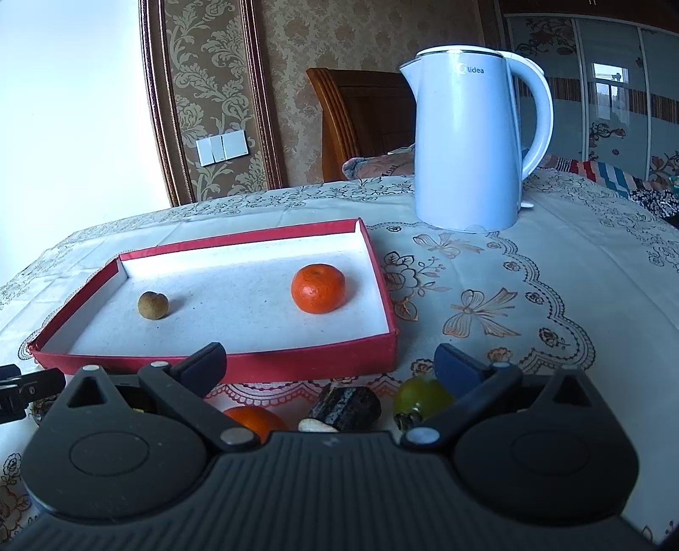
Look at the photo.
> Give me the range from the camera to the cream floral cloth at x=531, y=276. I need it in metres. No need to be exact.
Close to 0.25 metres.
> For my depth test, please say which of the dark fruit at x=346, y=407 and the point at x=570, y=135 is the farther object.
The point at x=570, y=135 is farther.
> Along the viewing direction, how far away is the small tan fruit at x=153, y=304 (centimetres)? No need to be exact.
26 centimetres from the camera.
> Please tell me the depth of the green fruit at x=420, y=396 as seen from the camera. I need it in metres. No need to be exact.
Estimated at 0.14 metres.
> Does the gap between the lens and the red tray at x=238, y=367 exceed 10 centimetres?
yes
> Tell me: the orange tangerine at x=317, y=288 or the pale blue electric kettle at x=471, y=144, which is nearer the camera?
The orange tangerine is nearer.
